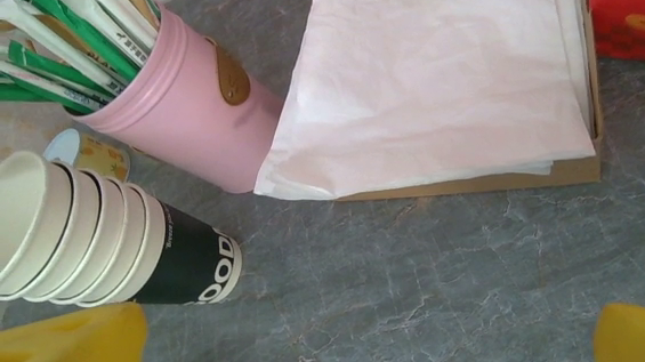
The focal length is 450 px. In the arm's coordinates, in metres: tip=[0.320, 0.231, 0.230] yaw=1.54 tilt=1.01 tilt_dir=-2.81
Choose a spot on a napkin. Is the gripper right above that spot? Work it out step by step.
Napkin: pixel (442, 86)
Going straight down, the gripper lands at: (545, 358)
Gap right in the picture ≈ -0.037 m
Gap up in the picture ≈ 0.180 m
Picture right, in the arm's axes = (cos(yaw), sin(yaw)) = (cos(1.54), sin(1.54)) = (0.031, 1.000)
Picture up, in the arm's axes = (-sin(yaw), cos(yaw)) = (-1.000, 0.031)
Move = gap right × picture right + gap up × picture up = -0.037 × (0.031, 1.000) + 0.180 × (-1.000, 0.031) = (-0.181, -0.031) m
Goal = tip + move = (0.320, 0.231) + (-0.181, -0.031) = (0.139, 0.200) m
Length of the move = √((-0.181)² + (-0.031)²) = 0.184 m
Lined up (within 0.02 m)? 0.184 ≥ 0.02, so no
